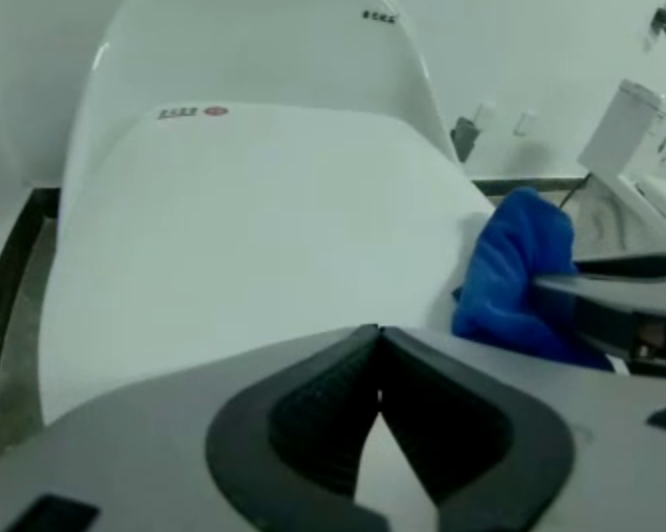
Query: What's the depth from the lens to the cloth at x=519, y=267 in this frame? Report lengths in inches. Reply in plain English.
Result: It's 6.3 inches away.
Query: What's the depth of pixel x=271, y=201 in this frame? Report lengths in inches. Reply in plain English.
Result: It's 8.4 inches away.
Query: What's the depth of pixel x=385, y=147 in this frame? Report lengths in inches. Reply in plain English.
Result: It's 11.3 inches away.
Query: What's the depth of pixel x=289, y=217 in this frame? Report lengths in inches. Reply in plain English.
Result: It's 8.2 inches away.
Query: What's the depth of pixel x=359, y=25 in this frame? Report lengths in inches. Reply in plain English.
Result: It's 11.2 inches away.
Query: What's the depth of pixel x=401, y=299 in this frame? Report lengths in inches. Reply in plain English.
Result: It's 7.6 inches away.
